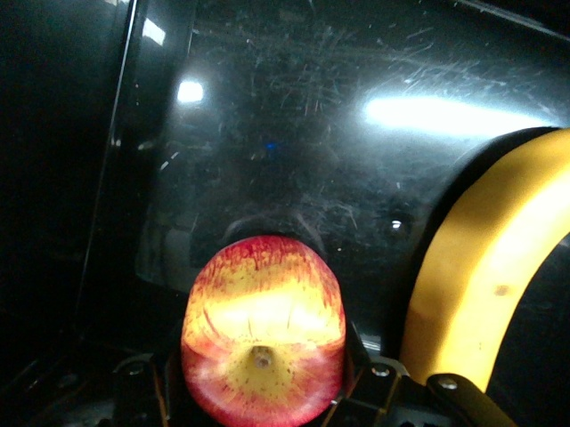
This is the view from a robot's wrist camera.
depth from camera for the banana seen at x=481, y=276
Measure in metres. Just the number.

0.143

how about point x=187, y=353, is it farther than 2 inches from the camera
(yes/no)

yes

